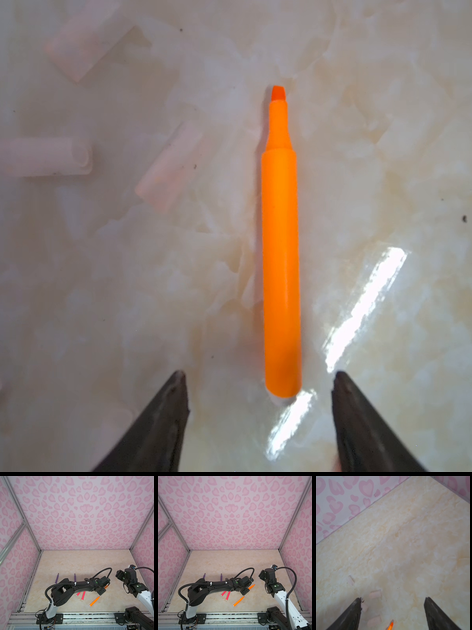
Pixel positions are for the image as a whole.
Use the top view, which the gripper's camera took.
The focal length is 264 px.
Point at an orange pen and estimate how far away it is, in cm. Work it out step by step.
Location: (280, 245)
Edges: (262, 242), (298, 241)
Apparent span = sqrt((298 - 262)^2 + (242 - 241)^2) = 36 px
True span: about 1.5 cm
Depth = focal length * true span / apparent span = 264 * 1.5 / 36 = 11.0 cm
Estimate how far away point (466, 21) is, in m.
0.118
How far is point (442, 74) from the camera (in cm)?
11.8
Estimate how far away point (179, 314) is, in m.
0.123
